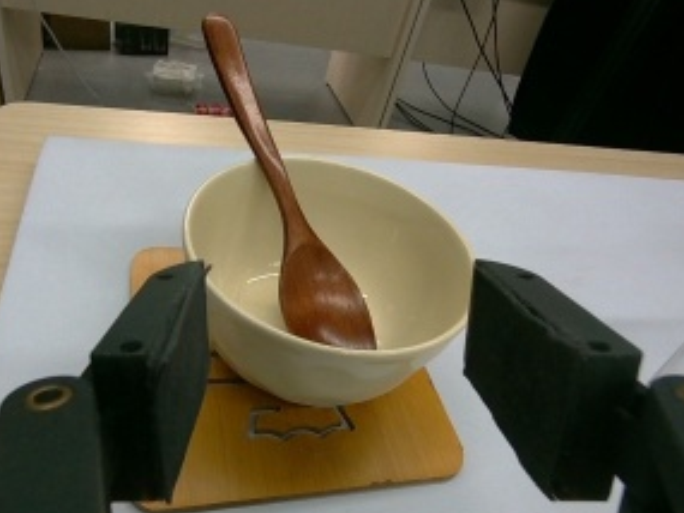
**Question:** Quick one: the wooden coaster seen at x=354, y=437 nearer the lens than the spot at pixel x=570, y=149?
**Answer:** yes

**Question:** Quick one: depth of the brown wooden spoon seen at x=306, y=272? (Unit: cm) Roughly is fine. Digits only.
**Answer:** 23

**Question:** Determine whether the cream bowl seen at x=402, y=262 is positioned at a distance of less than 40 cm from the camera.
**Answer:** yes

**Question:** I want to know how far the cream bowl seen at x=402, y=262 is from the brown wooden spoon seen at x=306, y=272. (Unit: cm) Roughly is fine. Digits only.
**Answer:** 6

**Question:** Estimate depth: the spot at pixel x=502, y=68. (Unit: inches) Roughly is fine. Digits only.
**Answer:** 72

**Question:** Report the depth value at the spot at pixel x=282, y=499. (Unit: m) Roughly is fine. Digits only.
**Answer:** 0.19

